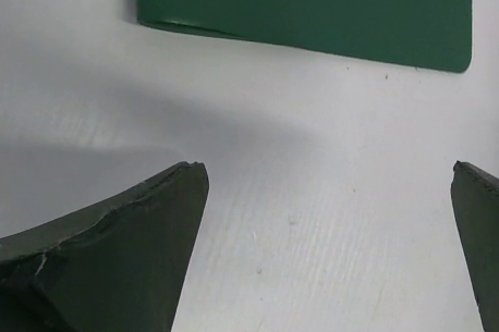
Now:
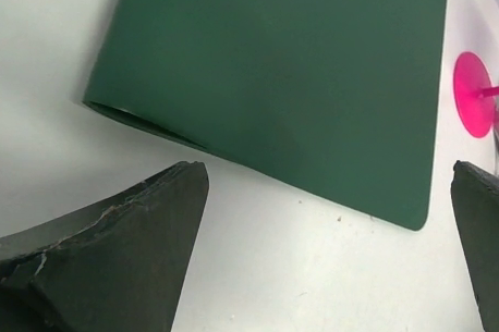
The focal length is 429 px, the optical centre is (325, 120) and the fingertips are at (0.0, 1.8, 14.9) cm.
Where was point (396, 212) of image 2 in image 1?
[439, 59]
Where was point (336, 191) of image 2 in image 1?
[378, 51]
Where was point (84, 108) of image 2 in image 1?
[141, 26]
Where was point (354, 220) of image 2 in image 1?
[401, 75]
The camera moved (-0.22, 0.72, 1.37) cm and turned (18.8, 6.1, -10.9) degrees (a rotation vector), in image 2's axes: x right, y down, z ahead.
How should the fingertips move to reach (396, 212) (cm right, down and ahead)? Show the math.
Match in image 1: (439, 59)
Lens distortion: small
Corrected for the turn = (439, 59) rotated by (-18.8, -6.1, 10.9) degrees = (388, 219)
Disparity in x = 388 - 396 = -8 px, too small to triangulate
Depth by eye ≈ 26.1 cm
Right of the camera = (x - centre x) × depth / focal length = (396 - 325) × 26.1 / 429 = 4.3 cm
Down from the camera = (y - centre y) × depth / focal length = (212 - 120) × 26.1 / 429 = 5.6 cm
Offset = (right, down, depth) - fingertips = (4.3, 5.6, 26.1) - (0.0, 1.8, 14.9) = (4.3, 3.8, 11.2) cm
Between the fingers? no
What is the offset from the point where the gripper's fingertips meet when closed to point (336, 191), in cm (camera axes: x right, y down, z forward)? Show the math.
Match in image 1: (378, 51)
Lens distortion: small
Corrected for the turn = (378, 51) rotated by (-18.8, -6.1, 10.9) degrees = (331, 199)
Disparity in y = 199 - 191 = 8 px, too small to triangulate
Depth by eye ≈ 22.5 cm
Right of the camera = (x - centre x) × depth / focal length = (336 - 325) × 22.5 / 429 = 0.6 cm
Down from the camera = (y - centre y) × depth / focal length = (191 - 120) × 22.5 / 429 = 3.7 cm
Offset = (right, down, depth) - fingertips = (0.6, 3.7, 22.5) - (0.0, 1.8, 14.9) = (0.6, 1.9, 7.6) cm
Between the fingers? no
